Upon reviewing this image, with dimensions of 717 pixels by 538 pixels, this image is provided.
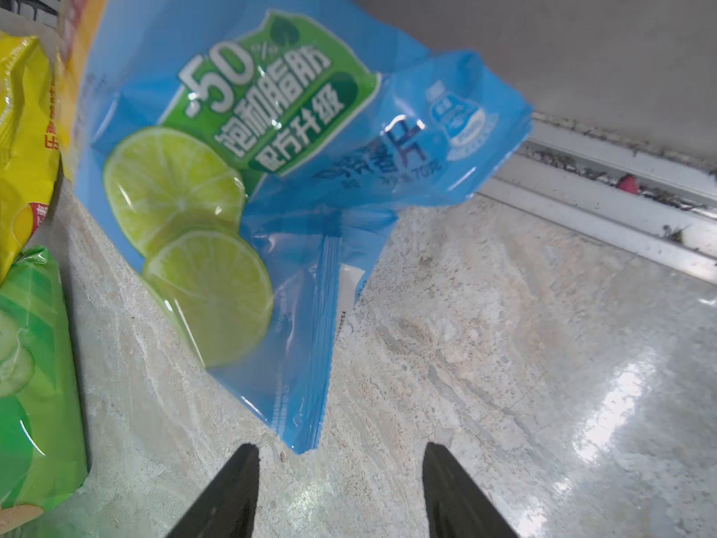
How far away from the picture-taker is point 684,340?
12.2 cm

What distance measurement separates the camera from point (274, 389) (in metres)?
0.111

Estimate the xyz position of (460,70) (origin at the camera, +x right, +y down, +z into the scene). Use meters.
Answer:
(0.026, -0.048, 0.083)

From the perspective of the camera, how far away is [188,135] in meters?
0.081

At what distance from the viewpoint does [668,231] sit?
0.405 feet

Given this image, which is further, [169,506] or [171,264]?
[169,506]

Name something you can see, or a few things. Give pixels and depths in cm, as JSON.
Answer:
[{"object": "blue lime bag", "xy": [221, 186], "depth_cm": 8.9}]

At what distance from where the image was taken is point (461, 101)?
0.269ft

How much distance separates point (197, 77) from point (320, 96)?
3.0cm

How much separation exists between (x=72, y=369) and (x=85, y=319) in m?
0.039

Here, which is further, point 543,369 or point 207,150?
point 543,369

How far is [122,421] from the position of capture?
0.768 feet

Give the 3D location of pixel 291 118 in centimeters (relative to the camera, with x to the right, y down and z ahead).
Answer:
(-1.8, -3.7, 8.1)

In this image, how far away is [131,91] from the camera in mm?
74

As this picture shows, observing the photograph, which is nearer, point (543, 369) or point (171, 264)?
point (171, 264)

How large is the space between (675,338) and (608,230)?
0.045m

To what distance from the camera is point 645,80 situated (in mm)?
124

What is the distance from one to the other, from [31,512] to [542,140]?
15.37 inches
